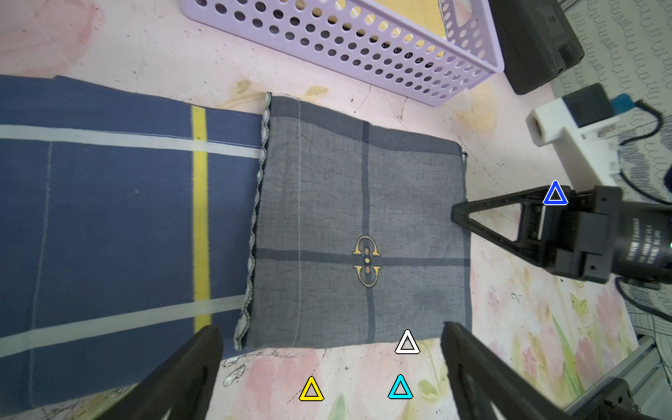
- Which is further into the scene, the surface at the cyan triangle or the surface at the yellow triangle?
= surface at the cyan triangle
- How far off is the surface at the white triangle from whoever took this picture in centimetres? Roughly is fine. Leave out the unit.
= 22
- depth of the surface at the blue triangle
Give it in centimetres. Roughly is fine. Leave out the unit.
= 20
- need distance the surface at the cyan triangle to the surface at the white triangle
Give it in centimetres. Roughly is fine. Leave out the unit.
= 4
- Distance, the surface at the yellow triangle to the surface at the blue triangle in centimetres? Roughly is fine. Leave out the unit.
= 25
